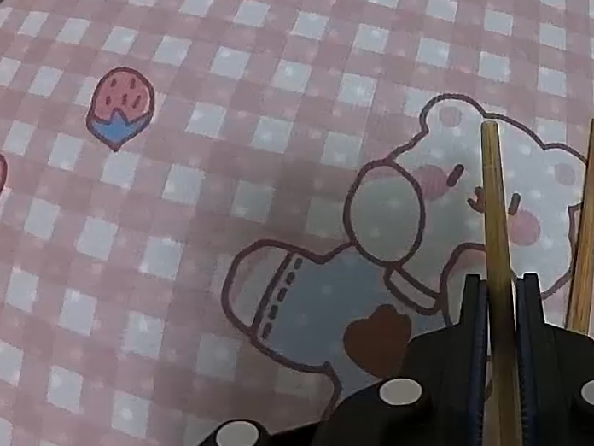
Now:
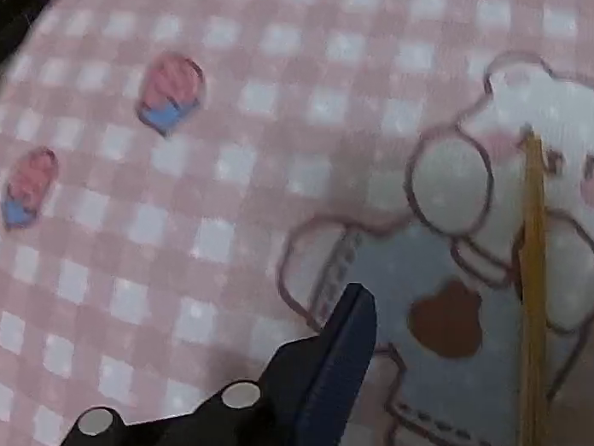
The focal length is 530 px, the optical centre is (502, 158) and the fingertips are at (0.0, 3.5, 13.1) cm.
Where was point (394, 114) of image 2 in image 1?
[335, 144]
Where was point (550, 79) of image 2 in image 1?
[482, 118]
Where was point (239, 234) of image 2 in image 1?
[186, 253]
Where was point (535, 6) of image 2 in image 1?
[472, 46]
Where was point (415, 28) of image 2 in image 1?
[358, 61]
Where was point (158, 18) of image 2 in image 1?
[110, 29]
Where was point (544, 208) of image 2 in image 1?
[471, 241]
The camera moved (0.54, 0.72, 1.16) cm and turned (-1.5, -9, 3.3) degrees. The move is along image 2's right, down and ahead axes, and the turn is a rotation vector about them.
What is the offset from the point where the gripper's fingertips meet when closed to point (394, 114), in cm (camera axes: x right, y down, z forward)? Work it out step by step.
Same point in image 1: (335, 144)
Lens distortion: too large to triangulate
Depth by eye ≈ 16.0 cm
Right of the camera = (x - centre x) * depth / focal length = (394 - 502) * 16.0 / 530 = -3.3 cm
Down from the camera = (y - centre y) * depth / focal length = (114 - 158) * 16.0 / 530 = -1.3 cm
From the fingertips = (right, down, depth) - fingertips = (-3.3, -1.3, 16.0) - (0.0, 3.5, 13.1) = (-3.3, -4.8, 2.9) cm
Is that point where the fingertips would close? no
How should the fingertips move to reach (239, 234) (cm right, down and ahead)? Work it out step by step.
Same point in image 1: (186, 253)
Lens distortion: too large to triangulate
Depth by eye ≈ 13.6 cm
Right of the camera ≈ -7.5 cm
Down from the camera ≈ 2.2 cm
From the fingertips = (right, down, depth) - fingertips = (-7.5, 2.2, 13.6) - (0.0, 3.5, 13.1) = (-7.5, -1.3, 0.5) cm
Is that point where the fingertips would close? no
